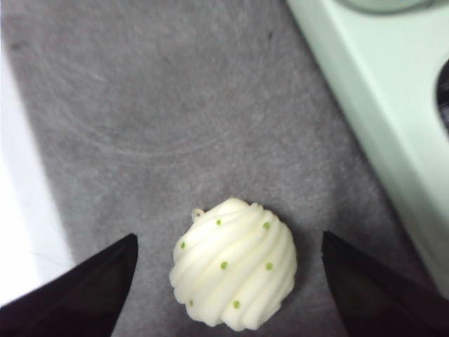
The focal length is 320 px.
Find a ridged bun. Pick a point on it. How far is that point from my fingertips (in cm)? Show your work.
Where the fingertips would meet: pixel (232, 243), depth ≈ 12.3 cm
Ridged bun: pixel (235, 263), depth ≈ 12.7 cm
Ahead = object depth − fingertip depth = 12.7 − 12.3 = 0.4 cm
Right of the fingertips ≈ 0.1 cm
Down from the fingertips ≈ 0.9 cm
Straight-line distance = √(ahead² + right² + down²) = √(0.4² + 0.1² + 0.9²) = 1.0 cm
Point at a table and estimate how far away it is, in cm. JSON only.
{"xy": [162, 113], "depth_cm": 17.3}
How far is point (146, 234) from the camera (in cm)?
15.9
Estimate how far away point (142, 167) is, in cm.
16.6
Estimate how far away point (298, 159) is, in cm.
17.0
